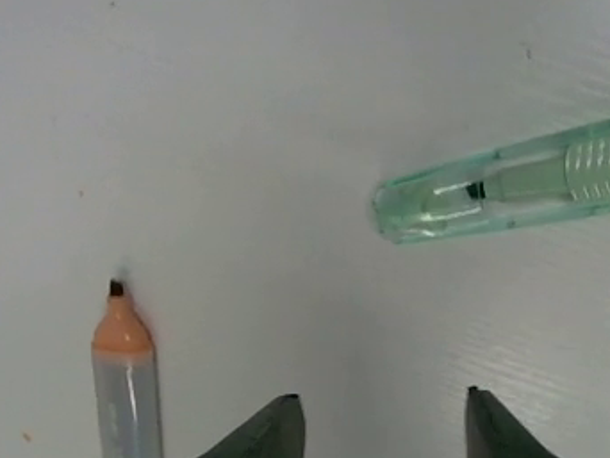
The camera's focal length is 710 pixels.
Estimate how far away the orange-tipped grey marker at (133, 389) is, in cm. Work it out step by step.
Physical size ≈ 2.3 cm
Edge pixels: (97, 393), (156, 388)
Size in the image = sqrt((156 - 97)^2 + (393 - 388)^2) = 59 px
Distance = focal length * physical size / size in the image = 710 * 2.3 / 59 = 27.7 cm
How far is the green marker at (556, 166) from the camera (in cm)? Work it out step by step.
Physical size ≈ 2.6 cm
Edge pixels: (550, 136), (568, 218)
Size in the image = sqrt((568 - 550)^2 + (218 - 136)^2) = 84 px
Distance = focal length * physical size / size in the image = 710 * 2.6 / 84 = 22.0 cm
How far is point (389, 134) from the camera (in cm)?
22.7
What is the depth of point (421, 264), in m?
0.24
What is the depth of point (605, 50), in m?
0.20
